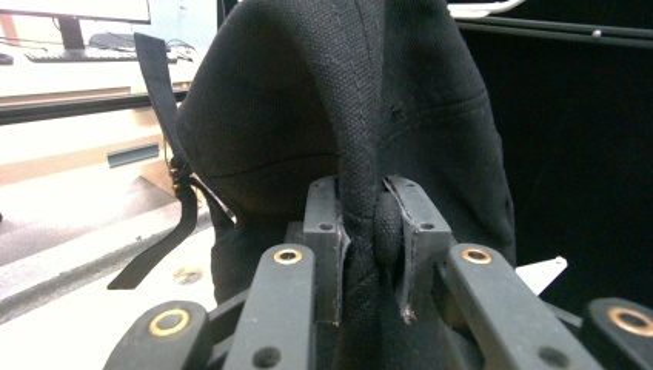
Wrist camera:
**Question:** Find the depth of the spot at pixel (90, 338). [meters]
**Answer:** 0.431 m from the camera.

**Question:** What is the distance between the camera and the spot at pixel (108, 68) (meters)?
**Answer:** 1.478 m from the camera.

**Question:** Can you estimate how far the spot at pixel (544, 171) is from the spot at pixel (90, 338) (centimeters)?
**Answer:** I'd say 117.2 cm.

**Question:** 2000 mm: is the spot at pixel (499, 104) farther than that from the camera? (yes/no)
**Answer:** No

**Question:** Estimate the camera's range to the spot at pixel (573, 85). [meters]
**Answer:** The depth is 0.923 m.

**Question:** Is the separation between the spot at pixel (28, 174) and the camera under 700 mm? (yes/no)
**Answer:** No

